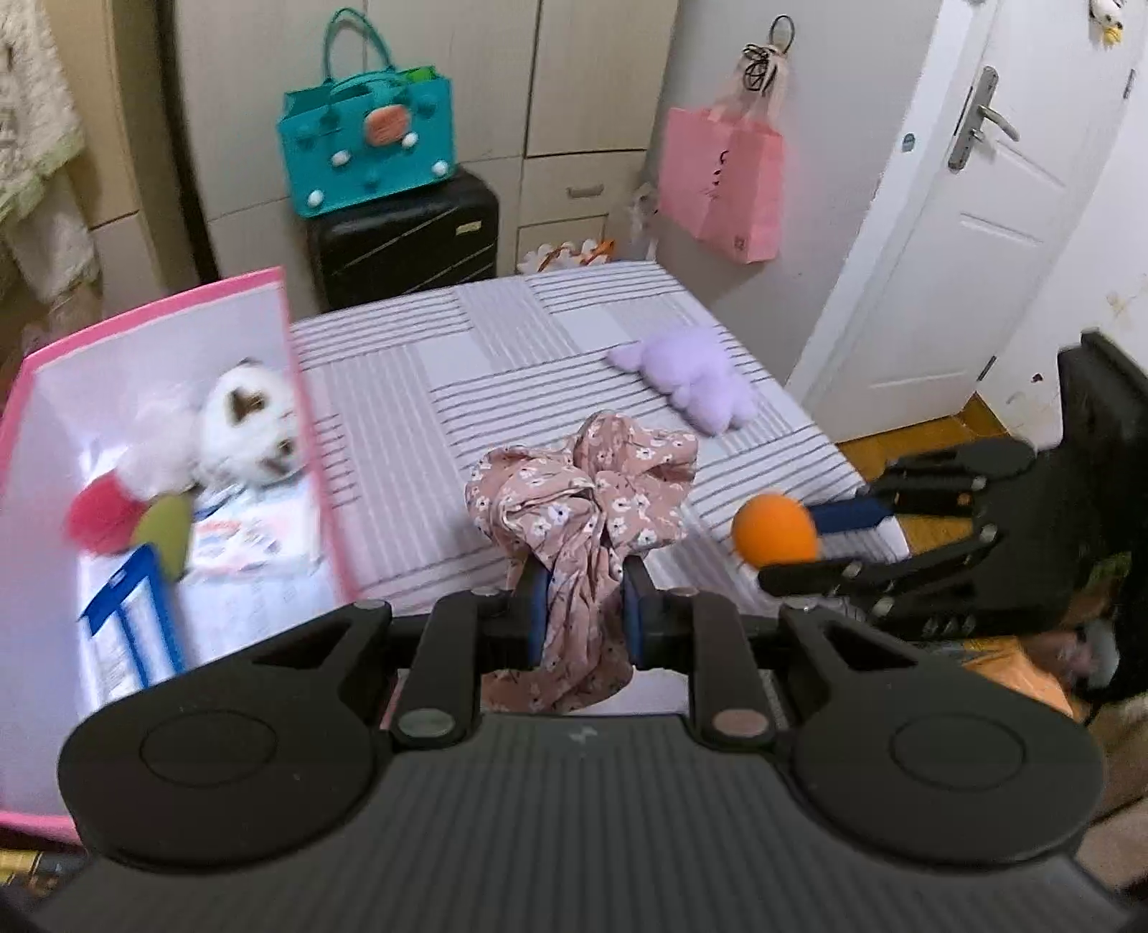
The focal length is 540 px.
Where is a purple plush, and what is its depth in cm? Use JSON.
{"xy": [687, 364], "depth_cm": 39.1}
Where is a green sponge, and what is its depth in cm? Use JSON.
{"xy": [165, 526], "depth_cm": 24.0}
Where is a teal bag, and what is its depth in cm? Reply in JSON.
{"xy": [349, 150], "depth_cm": 72.1}
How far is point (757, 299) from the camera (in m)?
1.046
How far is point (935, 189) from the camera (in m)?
0.724
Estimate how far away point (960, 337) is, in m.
1.145
